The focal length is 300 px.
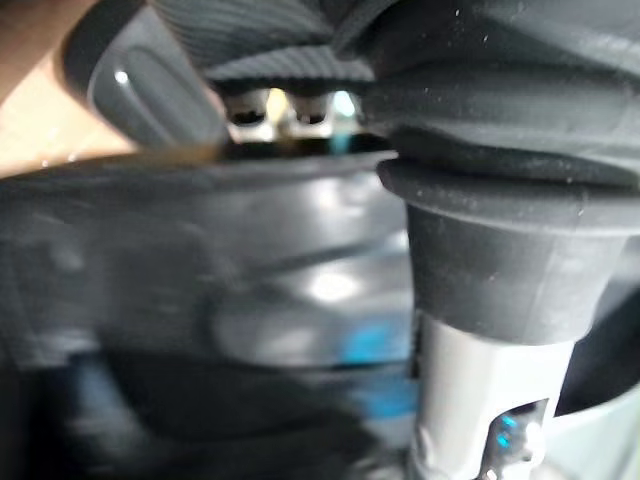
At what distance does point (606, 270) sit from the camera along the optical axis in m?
0.09

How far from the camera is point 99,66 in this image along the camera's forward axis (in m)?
0.26

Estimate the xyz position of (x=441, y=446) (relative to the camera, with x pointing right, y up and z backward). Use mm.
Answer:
(40, -71, -110)

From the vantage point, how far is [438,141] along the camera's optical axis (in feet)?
0.21

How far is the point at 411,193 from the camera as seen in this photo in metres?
0.07

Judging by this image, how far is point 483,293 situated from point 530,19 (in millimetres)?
62

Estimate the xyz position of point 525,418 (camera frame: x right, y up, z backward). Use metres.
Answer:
(0.066, -0.057, -0.102)

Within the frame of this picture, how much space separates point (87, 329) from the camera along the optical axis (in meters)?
0.15

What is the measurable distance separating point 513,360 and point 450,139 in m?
0.06

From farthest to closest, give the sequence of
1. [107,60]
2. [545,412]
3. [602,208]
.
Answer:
[107,60] → [545,412] → [602,208]

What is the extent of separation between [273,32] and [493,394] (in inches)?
4.85

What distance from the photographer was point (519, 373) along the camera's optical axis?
3.26 inches

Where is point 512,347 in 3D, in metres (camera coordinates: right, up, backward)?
(0.048, -0.026, -0.080)

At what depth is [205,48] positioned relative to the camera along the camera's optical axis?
85 mm

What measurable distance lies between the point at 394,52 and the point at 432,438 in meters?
0.13

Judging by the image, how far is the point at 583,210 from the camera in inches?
2.16

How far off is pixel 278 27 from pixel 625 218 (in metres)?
0.10

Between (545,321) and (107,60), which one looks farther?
(107,60)

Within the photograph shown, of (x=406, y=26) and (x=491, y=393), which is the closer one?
(x=406, y=26)

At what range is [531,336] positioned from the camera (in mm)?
81

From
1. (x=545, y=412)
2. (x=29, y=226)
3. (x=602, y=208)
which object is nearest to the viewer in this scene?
(x=602, y=208)

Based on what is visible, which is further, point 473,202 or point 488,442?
point 488,442

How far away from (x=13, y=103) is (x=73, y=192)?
19.9 centimetres
